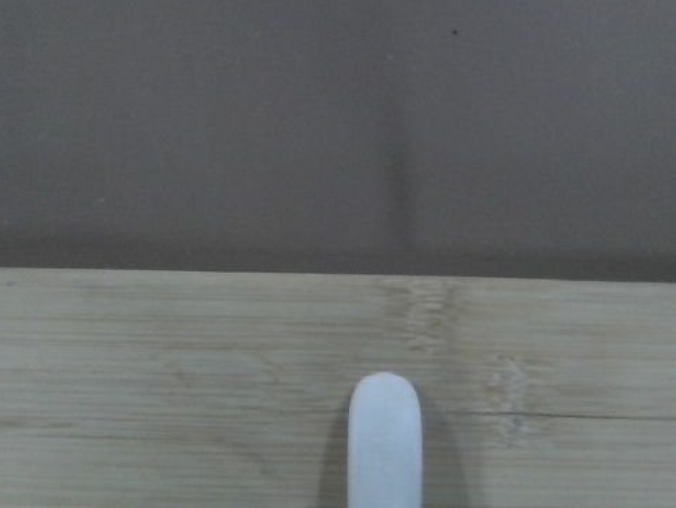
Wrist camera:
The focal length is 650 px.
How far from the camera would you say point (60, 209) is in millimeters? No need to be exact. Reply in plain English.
Relative to the camera, point (60, 209) sits at a depth of 183 mm.
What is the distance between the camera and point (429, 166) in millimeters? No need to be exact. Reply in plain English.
The distance from the camera to point (429, 166) is 181 mm.
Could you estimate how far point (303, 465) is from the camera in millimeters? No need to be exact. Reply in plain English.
Point (303, 465) has a depth from the camera of 162 mm.
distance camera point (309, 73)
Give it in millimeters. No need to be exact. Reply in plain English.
The depth of point (309, 73) is 183 mm.
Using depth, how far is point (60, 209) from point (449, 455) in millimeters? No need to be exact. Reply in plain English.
Straight-line distance, point (60, 209) to point (449, 455): 124 mm.
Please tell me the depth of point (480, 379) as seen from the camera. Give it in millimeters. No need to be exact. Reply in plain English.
Measured from the camera, point (480, 379) is 161 mm away.
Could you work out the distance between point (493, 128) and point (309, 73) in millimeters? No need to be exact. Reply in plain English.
The actual distance between point (493, 128) and point (309, 73) is close to 54 mm.
